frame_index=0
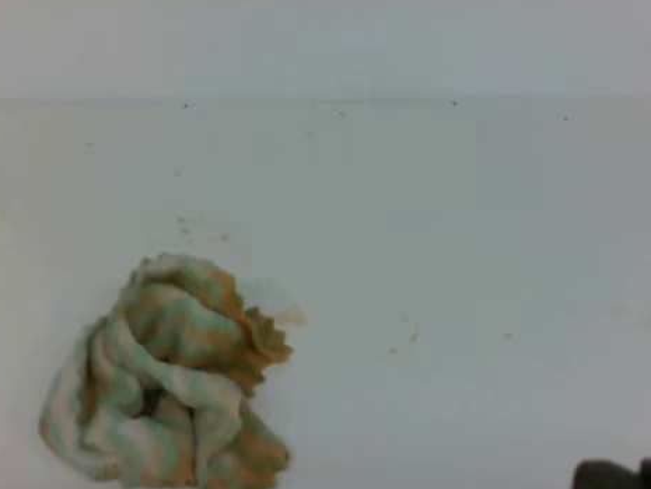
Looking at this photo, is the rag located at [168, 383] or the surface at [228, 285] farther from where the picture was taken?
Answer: surface at [228, 285]
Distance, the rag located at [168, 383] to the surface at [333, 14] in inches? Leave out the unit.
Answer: 12.1
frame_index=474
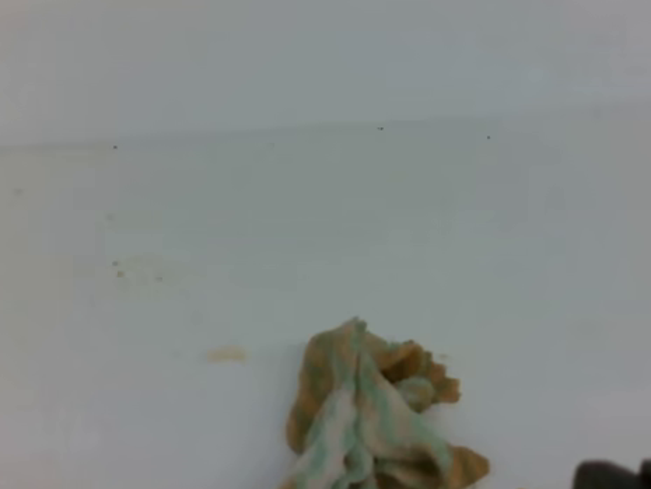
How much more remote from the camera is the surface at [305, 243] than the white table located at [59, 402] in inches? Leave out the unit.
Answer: 4.0
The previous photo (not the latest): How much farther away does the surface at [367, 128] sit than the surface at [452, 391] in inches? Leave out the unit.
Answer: 7.1
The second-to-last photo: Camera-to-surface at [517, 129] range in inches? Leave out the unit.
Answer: 21.6
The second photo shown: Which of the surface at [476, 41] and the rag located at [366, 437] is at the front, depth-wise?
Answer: rag located at [366, 437]
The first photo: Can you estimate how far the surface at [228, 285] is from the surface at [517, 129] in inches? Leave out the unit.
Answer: 9.9
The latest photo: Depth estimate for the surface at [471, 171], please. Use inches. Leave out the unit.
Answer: 20.8
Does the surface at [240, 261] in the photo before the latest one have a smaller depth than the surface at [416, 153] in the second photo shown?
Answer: yep
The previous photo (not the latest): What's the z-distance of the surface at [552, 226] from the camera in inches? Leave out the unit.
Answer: 18.4
